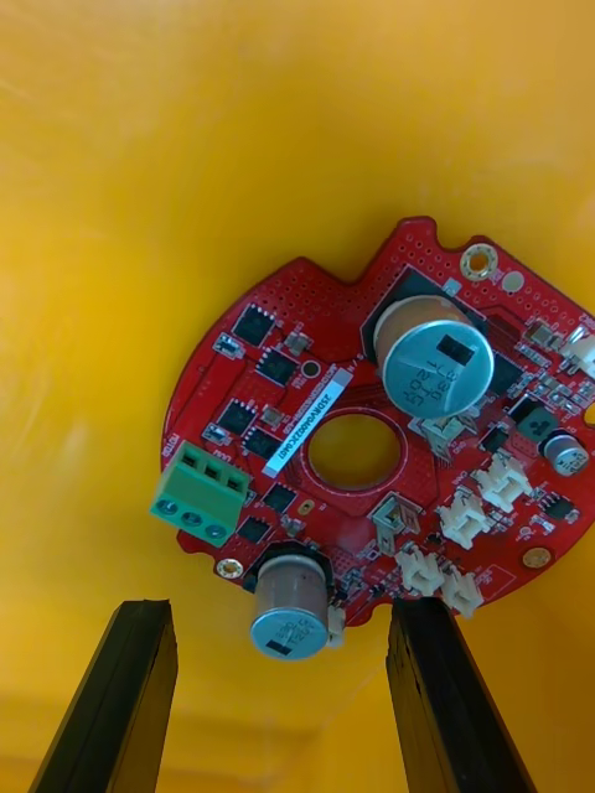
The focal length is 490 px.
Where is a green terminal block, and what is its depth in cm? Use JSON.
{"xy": [195, 491], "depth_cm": 8.9}
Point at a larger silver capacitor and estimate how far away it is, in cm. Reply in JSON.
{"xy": [424, 356], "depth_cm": 7.2}
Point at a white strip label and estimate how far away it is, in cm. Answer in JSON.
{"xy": [340, 381], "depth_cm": 9.0}
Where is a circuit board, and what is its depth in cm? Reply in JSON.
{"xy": [259, 389], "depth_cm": 9.2}
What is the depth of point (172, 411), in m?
0.095
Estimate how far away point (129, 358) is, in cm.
9.1
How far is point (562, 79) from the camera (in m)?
0.072
